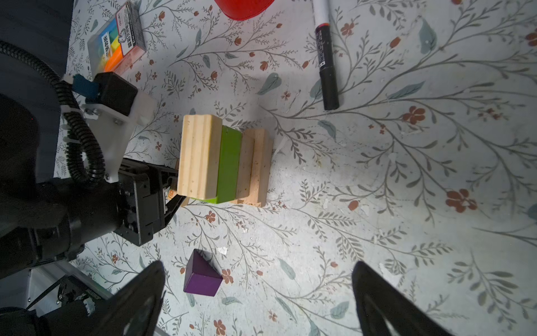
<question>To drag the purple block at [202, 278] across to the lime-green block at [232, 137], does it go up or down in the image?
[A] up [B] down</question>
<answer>A</answer>
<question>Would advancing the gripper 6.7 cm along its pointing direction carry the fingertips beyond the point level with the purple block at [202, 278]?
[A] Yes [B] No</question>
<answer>B</answer>
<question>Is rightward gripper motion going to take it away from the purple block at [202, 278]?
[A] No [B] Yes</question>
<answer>B</answer>
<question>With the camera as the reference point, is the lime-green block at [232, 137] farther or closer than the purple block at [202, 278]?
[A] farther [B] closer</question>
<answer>B</answer>
